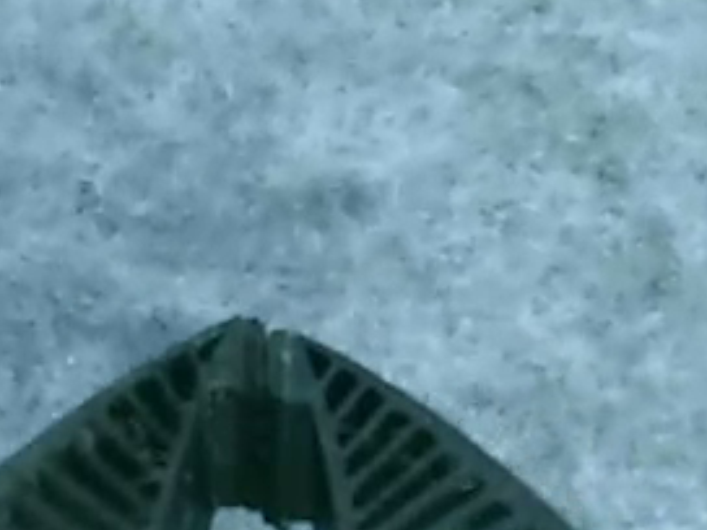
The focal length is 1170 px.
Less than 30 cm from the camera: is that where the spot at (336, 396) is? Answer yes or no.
Yes.
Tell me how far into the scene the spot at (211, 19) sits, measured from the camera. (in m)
0.136 m.
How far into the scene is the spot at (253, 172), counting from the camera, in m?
0.135 m.
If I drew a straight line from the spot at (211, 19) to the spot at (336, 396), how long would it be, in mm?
49 mm.
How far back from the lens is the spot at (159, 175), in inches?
5.3 in.
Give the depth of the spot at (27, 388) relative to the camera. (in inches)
5.3 in.
